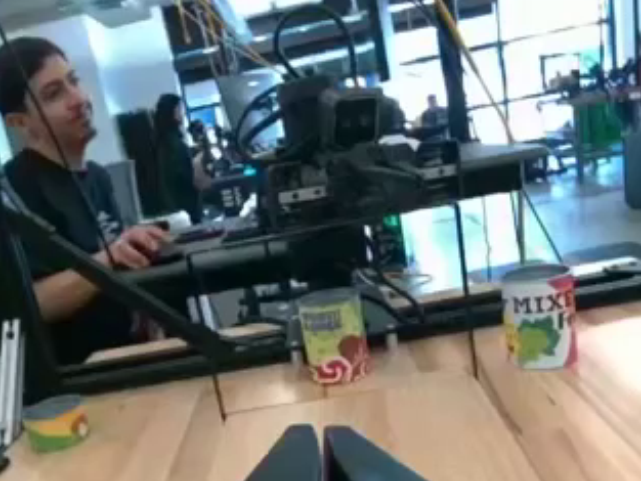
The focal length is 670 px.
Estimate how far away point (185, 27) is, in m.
4.641
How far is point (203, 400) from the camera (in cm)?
71.3
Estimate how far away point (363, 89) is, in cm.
57.5
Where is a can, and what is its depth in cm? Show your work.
Location: (535, 283)
Opposite edges: (537, 264), (541, 369)
Size in the image = √((541 − 537)² + (369 − 264)²) = 105 px
Physical size ≈ 9.5 cm
Depth = focal length × physical size ÷ size in the image = 670 × 9.5 ÷ 105 = 60.6 cm
